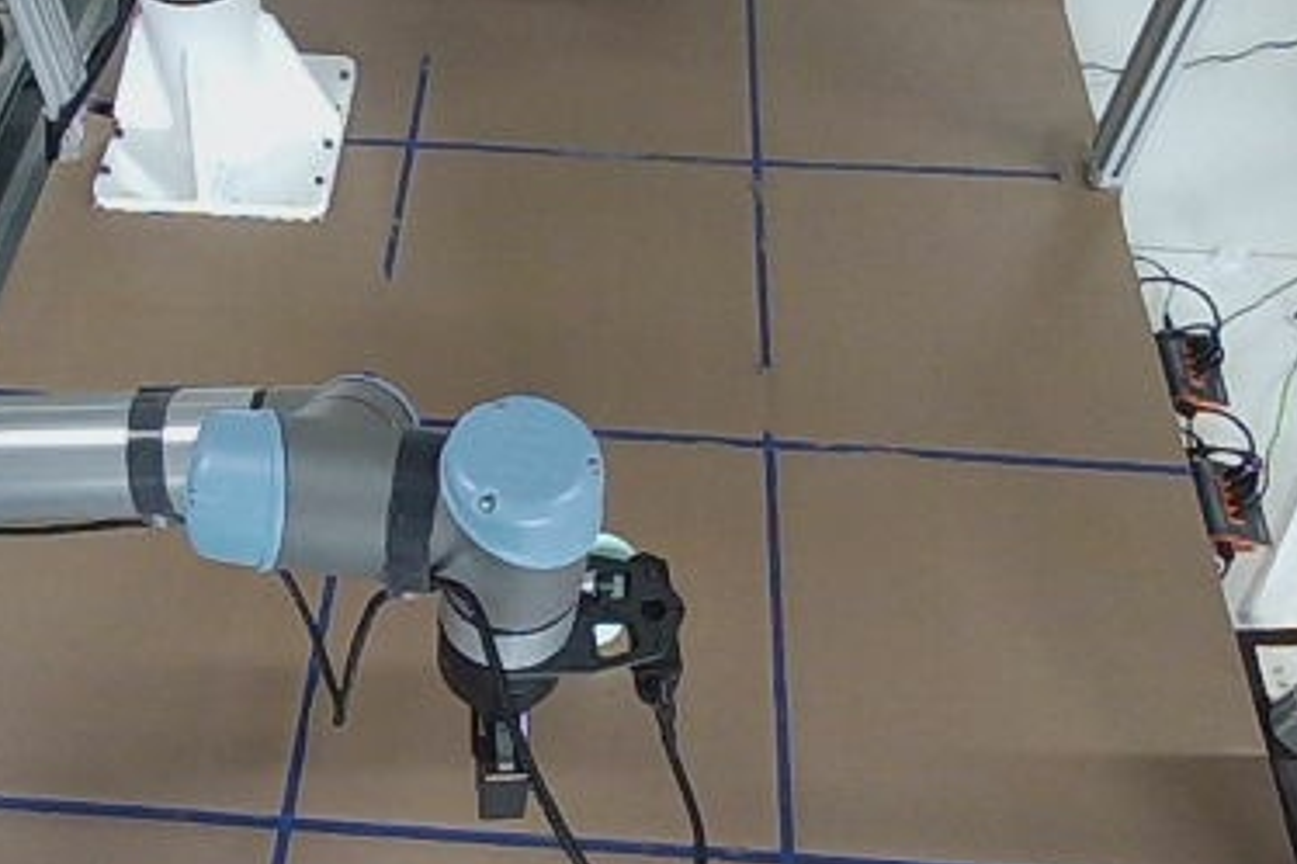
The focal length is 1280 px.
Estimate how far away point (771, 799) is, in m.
1.034
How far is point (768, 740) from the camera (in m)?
1.063
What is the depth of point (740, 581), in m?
1.149
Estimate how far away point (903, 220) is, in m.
1.415
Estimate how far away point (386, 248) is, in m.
1.390
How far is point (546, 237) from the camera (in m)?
1.396
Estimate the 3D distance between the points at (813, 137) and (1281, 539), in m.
0.656
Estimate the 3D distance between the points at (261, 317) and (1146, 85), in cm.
94.3
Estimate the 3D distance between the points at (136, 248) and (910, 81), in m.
0.933
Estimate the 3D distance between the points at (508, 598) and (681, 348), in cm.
73.3
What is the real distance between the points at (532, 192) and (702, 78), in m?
0.289
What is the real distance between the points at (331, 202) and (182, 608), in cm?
51.6
